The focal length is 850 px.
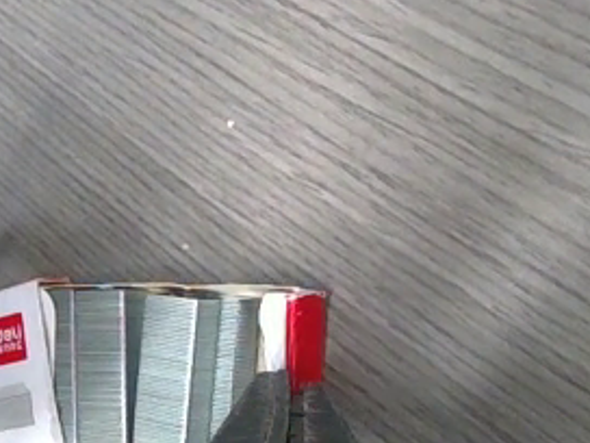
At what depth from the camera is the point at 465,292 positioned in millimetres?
142

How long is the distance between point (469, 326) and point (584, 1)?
56 mm

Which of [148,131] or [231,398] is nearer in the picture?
[231,398]

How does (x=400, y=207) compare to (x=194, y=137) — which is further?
(x=194, y=137)

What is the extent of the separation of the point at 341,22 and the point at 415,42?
1.5 cm

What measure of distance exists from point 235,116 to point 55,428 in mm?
72

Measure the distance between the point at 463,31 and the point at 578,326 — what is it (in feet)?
0.176

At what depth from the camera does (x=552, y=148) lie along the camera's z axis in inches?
5.44

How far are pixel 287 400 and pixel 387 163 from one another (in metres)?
0.048

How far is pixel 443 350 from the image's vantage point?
0.469 ft

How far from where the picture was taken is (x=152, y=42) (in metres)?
0.180

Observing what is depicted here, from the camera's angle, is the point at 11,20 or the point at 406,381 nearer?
the point at 406,381

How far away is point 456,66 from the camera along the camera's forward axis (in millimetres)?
148

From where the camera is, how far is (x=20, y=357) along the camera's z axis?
6.82 inches

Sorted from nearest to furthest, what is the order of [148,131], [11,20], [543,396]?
[543,396] < [148,131] < [11,20]

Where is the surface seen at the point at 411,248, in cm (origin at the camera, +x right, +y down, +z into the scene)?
(2.0, 0.5, 14.8)

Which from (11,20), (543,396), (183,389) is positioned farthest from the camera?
(11,20)

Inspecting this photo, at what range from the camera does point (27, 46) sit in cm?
19.7

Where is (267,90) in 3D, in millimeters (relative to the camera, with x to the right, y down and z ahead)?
(-5, -25, 165)

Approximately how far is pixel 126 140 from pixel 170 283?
0.033m

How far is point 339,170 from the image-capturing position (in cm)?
15.6

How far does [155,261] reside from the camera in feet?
0.571

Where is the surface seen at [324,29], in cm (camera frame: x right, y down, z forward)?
(0.5, -3.5, 16.1)
